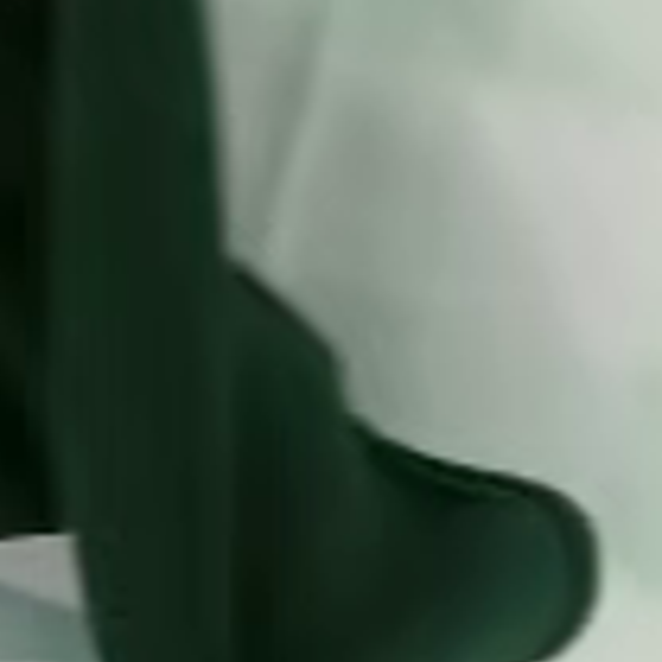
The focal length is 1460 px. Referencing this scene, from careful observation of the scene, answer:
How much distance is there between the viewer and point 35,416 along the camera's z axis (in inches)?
11.15

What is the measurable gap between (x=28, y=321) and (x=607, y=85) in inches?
4.47

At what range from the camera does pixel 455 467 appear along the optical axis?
26.8cm

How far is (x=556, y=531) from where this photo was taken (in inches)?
10.45

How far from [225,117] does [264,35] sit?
0.016 metres

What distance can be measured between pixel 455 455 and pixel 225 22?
0.088 metres

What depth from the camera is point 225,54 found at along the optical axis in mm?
266

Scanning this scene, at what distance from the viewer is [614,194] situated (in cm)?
25.6

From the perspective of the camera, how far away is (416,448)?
272mm

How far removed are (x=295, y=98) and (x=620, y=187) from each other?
0.059 metres

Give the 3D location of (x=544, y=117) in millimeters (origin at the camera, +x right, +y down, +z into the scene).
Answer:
(36, -36, 256)

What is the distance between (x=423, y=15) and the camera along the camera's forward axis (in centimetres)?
25.6

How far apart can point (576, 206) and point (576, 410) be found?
3.6 cm

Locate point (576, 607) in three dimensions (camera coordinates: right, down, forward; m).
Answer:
(0.045, 0.051, 0.270)

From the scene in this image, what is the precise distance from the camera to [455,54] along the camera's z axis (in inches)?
10.10

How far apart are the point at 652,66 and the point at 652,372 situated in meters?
0.052

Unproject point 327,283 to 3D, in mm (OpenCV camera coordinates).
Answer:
(-1, -9, 271)

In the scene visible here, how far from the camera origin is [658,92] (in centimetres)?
25.0
